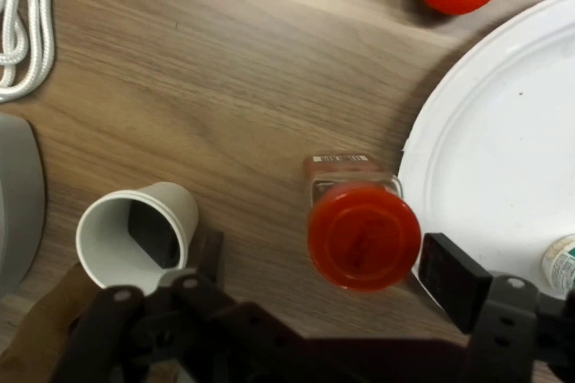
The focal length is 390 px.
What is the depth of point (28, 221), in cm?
26.4
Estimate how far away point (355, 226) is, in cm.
15.1
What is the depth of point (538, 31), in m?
0.204
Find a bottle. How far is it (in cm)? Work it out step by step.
Position in the image: (363, 225)
Edge pixels: (308, 224), (416, 219)
Apparent span = √((416 - 308)² + (224 - 219)²) = 108 px
Physical span ≈ 4.1 cm
Distance = focal length × physical span / apparent span = 390 × 4.1 / 108 = 14.8 cm
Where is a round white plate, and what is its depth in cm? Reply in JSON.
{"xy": [494, 174], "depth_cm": 24.2}
